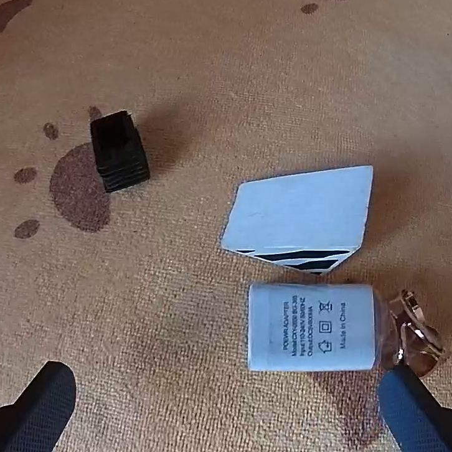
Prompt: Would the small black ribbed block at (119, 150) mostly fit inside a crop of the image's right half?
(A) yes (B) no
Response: B

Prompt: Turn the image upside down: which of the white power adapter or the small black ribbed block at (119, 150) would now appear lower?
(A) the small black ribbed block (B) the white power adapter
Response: A

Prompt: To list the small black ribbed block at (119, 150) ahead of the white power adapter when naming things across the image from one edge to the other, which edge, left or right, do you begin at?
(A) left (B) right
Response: A

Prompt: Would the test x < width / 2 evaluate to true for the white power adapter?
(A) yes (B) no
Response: B

